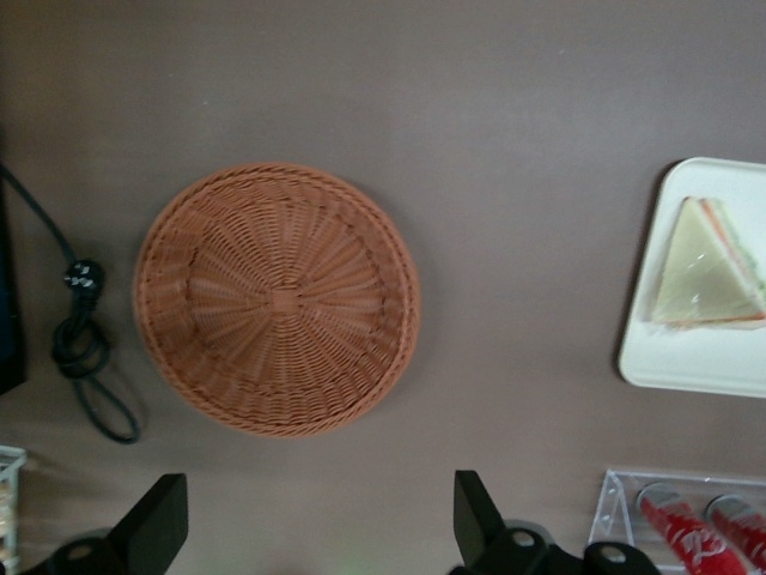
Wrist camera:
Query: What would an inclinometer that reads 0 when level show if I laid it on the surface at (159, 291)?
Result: 56°.
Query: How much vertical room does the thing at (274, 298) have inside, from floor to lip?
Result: 43 mm.
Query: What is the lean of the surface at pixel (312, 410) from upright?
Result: 41°.
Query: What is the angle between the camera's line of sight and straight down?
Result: 13°.
